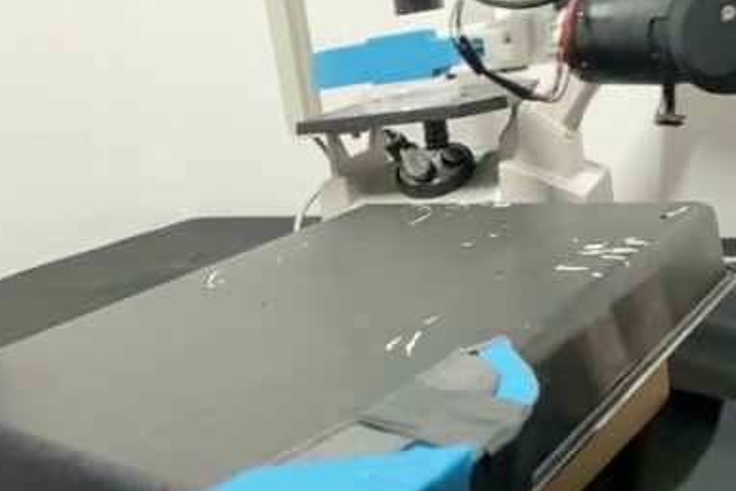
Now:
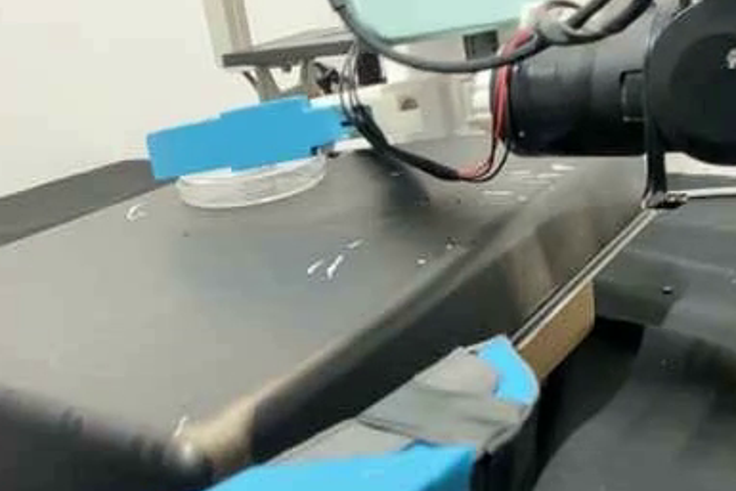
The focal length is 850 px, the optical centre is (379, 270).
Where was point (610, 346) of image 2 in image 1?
[688, 420]
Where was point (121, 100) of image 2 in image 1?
[194, 162]
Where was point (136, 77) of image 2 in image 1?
[209, 140]
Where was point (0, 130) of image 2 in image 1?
[81, 192]
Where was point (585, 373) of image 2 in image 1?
[661, 449]
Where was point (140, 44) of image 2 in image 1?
[214, 110]
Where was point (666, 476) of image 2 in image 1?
out of view
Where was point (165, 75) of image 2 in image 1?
[237, 139]
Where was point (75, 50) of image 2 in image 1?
[153, 115]
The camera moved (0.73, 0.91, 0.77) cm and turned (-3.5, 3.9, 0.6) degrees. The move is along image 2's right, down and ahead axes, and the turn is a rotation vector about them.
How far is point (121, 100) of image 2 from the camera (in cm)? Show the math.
In image 1: (194, 162)
Lens distortion: small
With the camera's turn undone = (194, 162) rotated by (3.5, -3.9, -0.6) degrees = (129, 109)
Shift in y = 109 − 100 = 9 px, too small to triangulate
Depth by eye ≈ 123.8 cm
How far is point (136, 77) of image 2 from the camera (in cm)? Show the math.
In image 1: (209, 140)
Lens distortion: small
With the camera's turn undone = (209, 140) rotated by (3.5, -3.9, -0.6) degrees = (144, 86)
Shift in y = 86 − 77 = 9 px, too small to triangulate
Depth by eye ≈ 120.5 cm
